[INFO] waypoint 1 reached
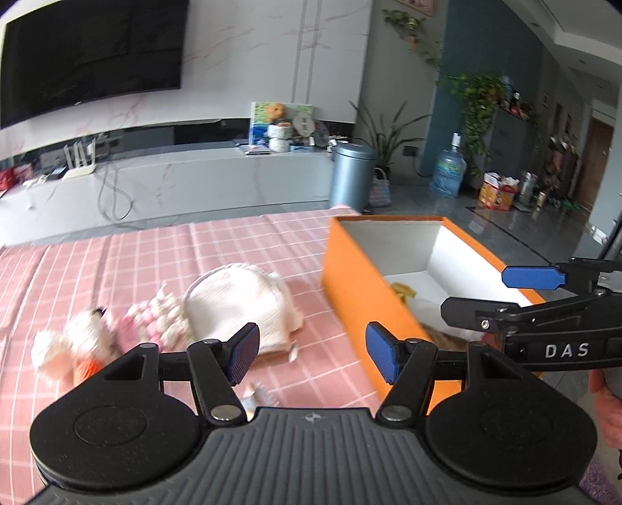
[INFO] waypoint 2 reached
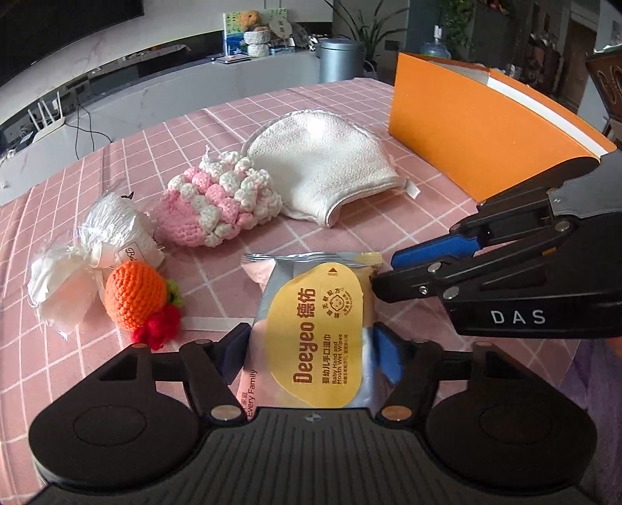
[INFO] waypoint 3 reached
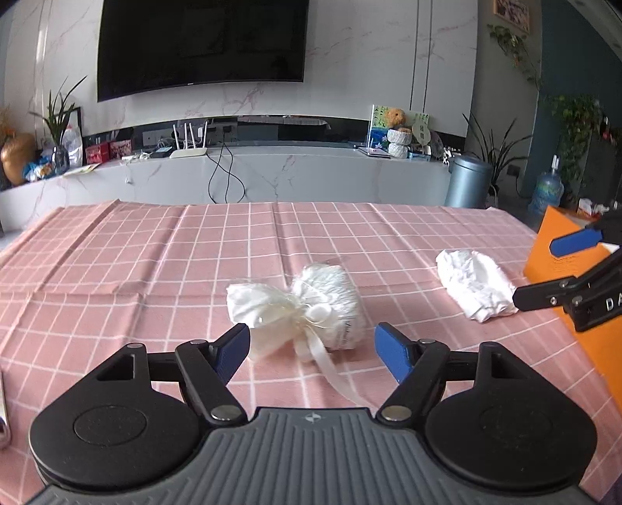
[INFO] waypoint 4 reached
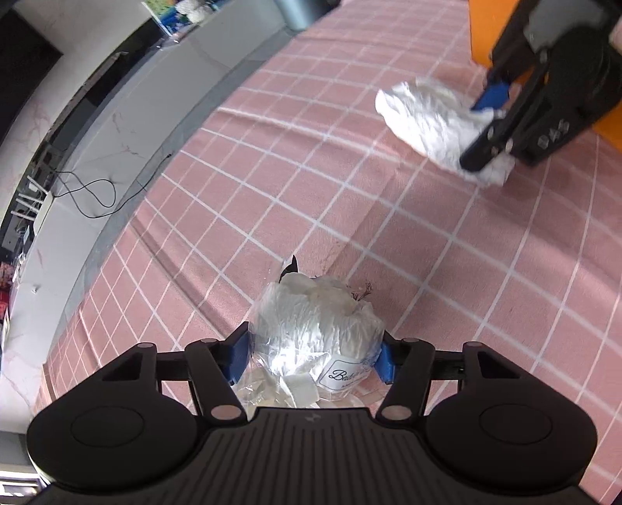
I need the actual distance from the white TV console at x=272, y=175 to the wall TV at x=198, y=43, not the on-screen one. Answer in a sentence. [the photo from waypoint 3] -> A straight line from the white TV console at x=272, y=175 to the wall TV at x=198, y=43 would be 34.4 inches long.
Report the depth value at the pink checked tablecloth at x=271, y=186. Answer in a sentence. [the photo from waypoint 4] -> The camera sees the pink checked tablecloth at x=271, y=186 at a depth of 9.8 inches.
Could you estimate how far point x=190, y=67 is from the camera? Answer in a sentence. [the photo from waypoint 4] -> From the lens, point x=190, y=67 is about 39.7 inches away.
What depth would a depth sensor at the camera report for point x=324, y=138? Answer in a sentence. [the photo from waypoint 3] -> Relative to the camera, point x=324, y=138 sits at a depth of 64.2 inches.
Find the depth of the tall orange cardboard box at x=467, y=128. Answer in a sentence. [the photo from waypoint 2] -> From the lens, the tall orange cardboard box at x=467, y=128 is about 9.2 inches away.
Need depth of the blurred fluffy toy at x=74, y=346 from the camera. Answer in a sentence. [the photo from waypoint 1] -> The distance between the camera and the blurred fluffy toy at x=74, y=346 comes out to 8.7 inches.
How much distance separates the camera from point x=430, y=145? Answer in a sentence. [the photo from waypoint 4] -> From where the picture was taken, point x=430, y=145 is about 7.3 inches away.
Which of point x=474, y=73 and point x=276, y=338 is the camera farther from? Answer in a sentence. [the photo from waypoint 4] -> For point x=474, y=73 versus point x=276, y=338, the deeper object is point x=474, y=73.
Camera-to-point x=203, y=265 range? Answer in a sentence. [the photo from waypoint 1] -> Point x=203, y=265 lies at roughly 17.8 inches from the camera.
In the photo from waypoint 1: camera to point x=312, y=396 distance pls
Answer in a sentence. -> Point x=312, y=396 lies at roughly 11.1 inches from the camera.
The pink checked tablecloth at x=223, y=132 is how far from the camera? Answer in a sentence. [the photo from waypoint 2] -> The range from the camera to the pink checked tablecloth at x=223, y=132 is 14.0 inches.
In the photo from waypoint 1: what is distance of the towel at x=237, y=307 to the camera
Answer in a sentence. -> The camera is separated from the towel at x=237, y=307 by 13.6 inches.
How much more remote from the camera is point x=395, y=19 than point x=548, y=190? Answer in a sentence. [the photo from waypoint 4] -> Along the optical axis, point x=395, y=19 lies beyond point x=548, y=190 by 5.4 inches.
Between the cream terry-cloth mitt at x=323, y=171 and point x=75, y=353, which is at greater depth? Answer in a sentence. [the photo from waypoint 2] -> Between the cream terry-cloth mitt at x=323, y=171 and point x=75, y=353, the more distant from the lens is the cream terry-cloth mitt at x=323, y=171.
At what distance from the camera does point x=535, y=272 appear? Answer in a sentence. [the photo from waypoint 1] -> The photo places point x=535, y=272 at a depth of 6.9 inches.
